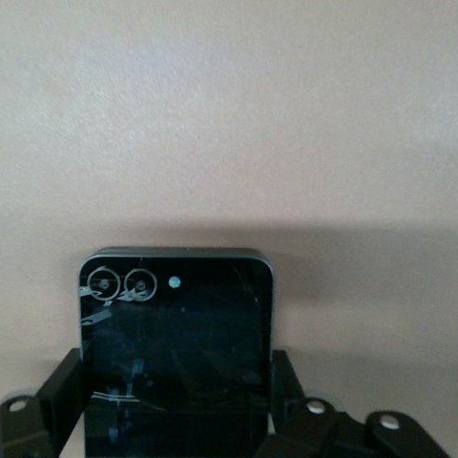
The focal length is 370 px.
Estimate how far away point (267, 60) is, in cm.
13.9
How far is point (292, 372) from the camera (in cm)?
13.2
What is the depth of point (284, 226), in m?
0.147
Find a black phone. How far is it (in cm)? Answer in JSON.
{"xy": [176, 319], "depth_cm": 13.8}
